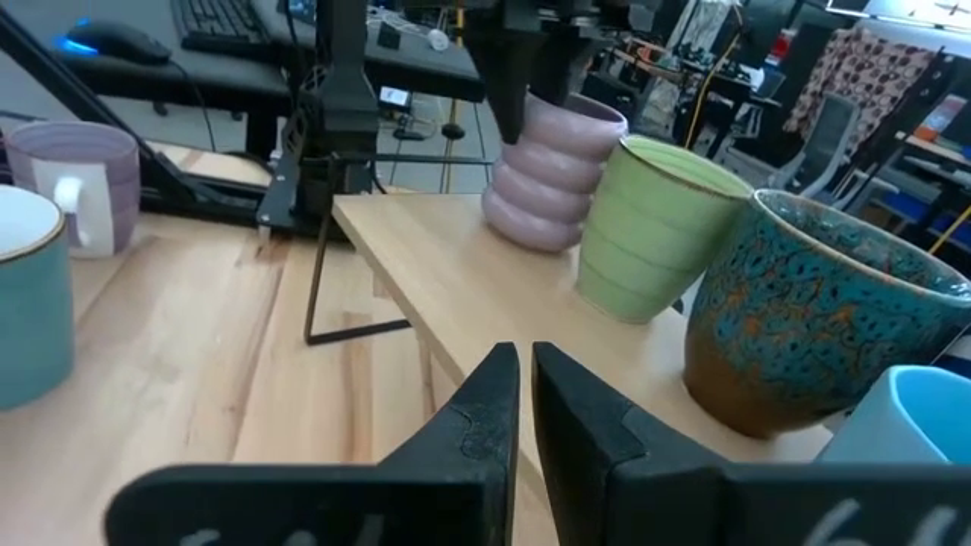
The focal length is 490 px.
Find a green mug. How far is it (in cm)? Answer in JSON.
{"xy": [654, 228], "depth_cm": 28.0}
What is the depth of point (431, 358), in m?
0.465
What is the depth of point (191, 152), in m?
0.658
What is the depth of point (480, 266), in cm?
33.8
